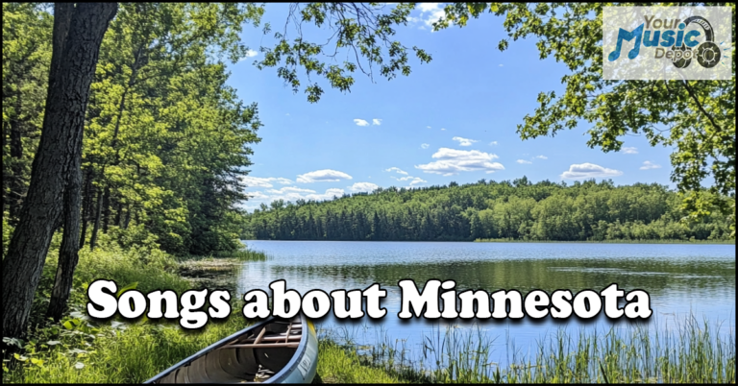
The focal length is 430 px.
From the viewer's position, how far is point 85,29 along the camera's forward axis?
5398mm

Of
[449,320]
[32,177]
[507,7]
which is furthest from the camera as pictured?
[449,320]

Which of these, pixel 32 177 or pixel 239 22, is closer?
pixel 32 177

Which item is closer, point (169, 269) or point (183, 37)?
point (183, 37)

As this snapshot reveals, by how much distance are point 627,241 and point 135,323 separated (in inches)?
2717

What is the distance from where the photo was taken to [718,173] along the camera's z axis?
5.83 metres

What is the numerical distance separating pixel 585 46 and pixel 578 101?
1025 mm

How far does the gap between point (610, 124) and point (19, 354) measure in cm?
890

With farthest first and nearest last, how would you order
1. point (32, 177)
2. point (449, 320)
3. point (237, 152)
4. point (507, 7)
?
point (237, 152)
point (449, 320)
point (507, 7)
point (32, 177)

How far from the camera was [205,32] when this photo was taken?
464 inches

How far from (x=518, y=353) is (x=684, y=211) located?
3531 mm

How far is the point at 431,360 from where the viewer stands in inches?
278

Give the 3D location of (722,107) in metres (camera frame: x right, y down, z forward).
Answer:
(5.16, -1.26, 6.35)

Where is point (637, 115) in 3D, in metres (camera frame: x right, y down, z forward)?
(4.35, -1.25, 7.04)

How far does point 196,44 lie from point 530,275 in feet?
55.6

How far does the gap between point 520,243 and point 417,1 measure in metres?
76.7

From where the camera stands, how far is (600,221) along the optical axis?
70.8 meters

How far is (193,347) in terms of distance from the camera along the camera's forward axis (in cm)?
616

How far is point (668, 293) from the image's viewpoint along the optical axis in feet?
46.3

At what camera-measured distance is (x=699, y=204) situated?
6.10m

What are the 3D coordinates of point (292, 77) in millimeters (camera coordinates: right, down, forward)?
(-1381, -2093, 7855)

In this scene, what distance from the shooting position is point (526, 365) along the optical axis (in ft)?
21.9

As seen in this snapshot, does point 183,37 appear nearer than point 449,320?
No
